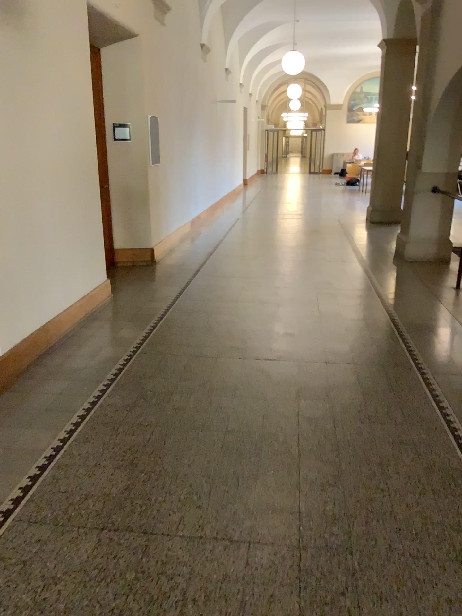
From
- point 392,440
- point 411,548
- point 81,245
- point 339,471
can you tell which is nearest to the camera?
point 411,548

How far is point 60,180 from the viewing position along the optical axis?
4.00 metres

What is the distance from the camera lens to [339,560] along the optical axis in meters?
1.95

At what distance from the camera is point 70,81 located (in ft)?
13.6

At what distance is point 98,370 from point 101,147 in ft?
7.83

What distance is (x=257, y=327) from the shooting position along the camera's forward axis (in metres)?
4.36

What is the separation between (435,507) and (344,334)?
2.05 meters

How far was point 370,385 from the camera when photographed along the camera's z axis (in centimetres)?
335

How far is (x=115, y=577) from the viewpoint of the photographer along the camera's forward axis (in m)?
1.87

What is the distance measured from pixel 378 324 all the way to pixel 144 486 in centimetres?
267

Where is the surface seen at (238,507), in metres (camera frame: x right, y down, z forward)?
(0.04, 0.90, 2.24)

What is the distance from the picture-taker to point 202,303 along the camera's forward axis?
497 centimetres

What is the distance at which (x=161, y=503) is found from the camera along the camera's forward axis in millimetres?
2264

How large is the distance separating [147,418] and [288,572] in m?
1.31

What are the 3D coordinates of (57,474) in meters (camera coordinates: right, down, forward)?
(-0.82, 0.83, 2.46)

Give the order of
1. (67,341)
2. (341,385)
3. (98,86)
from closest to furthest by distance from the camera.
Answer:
1. (341,385)
2. (67,341)
3. (98,86)

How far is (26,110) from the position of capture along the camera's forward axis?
3432 millimetres

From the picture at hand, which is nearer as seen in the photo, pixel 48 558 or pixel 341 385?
pixel 48 558

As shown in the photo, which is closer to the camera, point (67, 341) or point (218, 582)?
point (218, 582)

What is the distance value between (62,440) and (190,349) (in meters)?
1.40

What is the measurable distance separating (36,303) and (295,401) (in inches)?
76.9

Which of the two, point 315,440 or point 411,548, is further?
point 315,440

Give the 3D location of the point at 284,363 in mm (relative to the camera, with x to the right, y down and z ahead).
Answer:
(387, 446, 3695)
